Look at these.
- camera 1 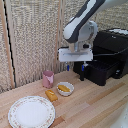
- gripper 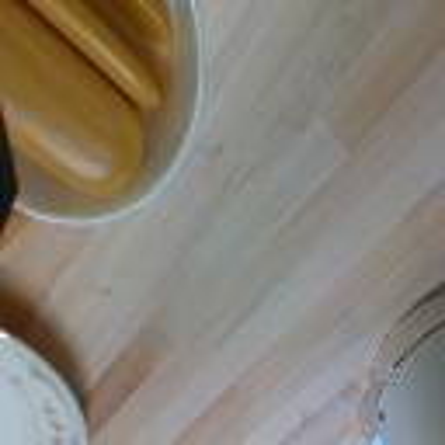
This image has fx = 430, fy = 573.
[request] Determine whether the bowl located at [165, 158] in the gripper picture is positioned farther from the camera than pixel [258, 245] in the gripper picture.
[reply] No.
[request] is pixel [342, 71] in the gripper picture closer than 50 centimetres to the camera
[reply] Yes.
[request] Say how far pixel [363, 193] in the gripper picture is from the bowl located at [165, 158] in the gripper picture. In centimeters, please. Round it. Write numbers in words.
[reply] Fourteen centimetres.
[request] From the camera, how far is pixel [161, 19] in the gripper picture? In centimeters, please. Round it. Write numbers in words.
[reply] Twenty centimetres.
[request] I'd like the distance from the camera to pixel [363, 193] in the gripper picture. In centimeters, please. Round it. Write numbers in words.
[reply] Twenty-eight centimetres.
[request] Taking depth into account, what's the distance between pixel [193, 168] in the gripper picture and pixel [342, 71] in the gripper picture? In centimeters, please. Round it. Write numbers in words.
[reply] Nine centimetres.
